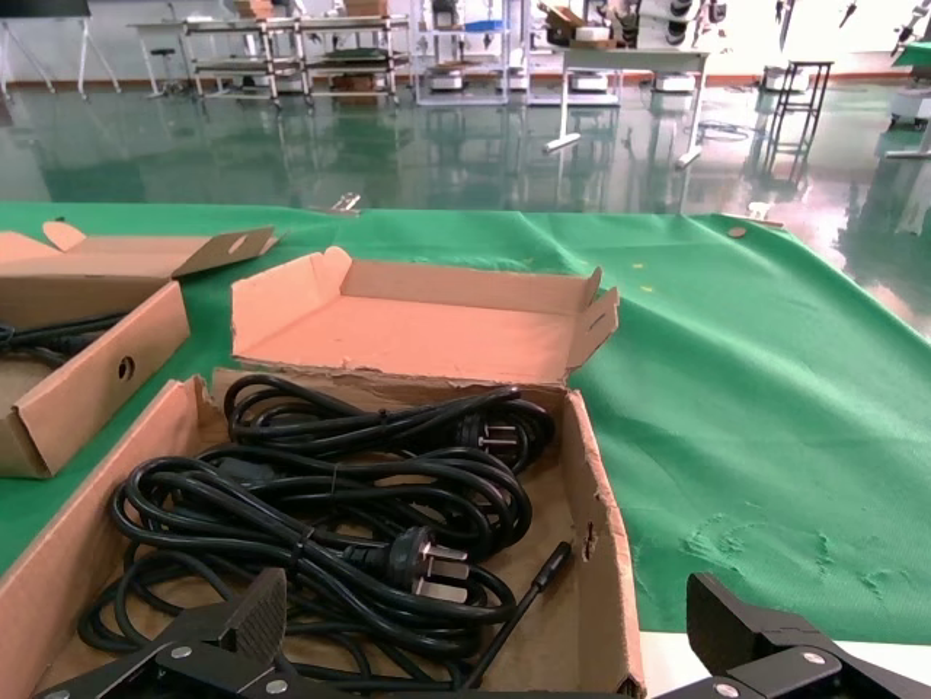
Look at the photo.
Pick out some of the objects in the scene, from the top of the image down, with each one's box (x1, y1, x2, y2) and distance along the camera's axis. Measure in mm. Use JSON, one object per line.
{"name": "metal shelf rack", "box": [412, 0, 511, 106], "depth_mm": 4130}
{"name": "metal shelf rack", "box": [521, 0, 623, 106], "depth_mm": 3898}
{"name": "whiteboard stand", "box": [77, 17, 122, 99], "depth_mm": 4735}
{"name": "metal shelf rack", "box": [183, 17, 310, 108], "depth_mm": 4317}
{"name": "white folding table", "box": [127, 20, 188, 98], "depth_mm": 4491}
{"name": "white folding table", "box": [544, 48, 711, 167], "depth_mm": 2624}
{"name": "black stool", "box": [774, 61, 834, 143], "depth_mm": 3829}
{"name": "brown cardboard box", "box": [332, 74, 378, 106], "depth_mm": 4420}
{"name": "green tablecloth", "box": [0, 204, 931, 644], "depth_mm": 376}
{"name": "brown cardboard box", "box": [0, 221, 275, 478], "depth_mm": 336}
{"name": "brown cardboard box", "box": [0, 248, 644, 699], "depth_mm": 450}
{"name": "black power cable", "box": [0, 313, 125, 367], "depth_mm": 455}
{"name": "black power cable", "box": [79, 376, 569, 693], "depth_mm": 297}

